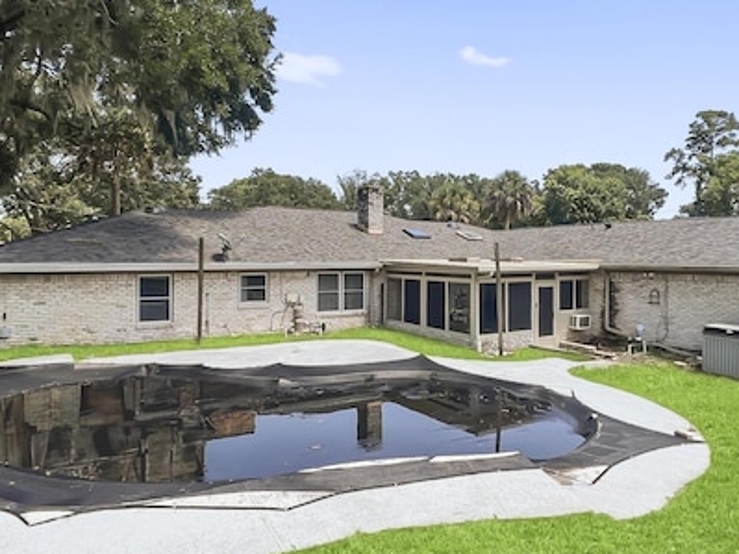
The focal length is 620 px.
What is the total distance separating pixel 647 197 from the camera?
6315cm

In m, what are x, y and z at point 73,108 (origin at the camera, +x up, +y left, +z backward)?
(5.44, 9.64, -20.68)

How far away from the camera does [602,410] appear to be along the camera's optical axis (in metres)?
10.1

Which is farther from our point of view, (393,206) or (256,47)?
(393,206)

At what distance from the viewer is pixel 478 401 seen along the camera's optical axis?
11.4 m

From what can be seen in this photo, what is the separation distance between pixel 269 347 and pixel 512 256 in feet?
31.5

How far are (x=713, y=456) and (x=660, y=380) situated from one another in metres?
5.05

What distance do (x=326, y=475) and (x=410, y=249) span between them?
15.6 m

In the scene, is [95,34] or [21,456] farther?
[95,34]

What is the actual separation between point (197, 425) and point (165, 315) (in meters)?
8.64

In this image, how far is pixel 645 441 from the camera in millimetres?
8351

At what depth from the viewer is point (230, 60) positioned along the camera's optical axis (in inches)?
654

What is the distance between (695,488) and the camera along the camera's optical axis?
6595 mm

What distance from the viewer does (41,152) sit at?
29911mm

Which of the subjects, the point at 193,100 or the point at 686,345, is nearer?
the point at 686,345

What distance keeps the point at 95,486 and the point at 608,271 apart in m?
14.9

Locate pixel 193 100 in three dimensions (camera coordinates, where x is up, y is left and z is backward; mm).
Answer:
(5326, 5362, -19350)

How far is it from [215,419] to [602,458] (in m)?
6.01

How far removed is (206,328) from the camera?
1821cm

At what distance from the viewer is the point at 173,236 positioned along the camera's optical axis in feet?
63.9

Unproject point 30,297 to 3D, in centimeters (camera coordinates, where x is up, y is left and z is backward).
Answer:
(-56, 879, -1621)

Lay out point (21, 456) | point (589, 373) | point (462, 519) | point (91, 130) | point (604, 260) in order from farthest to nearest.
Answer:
point (91, 130) → point (604, 260) → point (589, 373) → point (21, 456) → point (462, 519)

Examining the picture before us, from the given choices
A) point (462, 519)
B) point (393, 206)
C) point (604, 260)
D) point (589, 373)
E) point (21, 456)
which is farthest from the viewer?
point (393, 206)
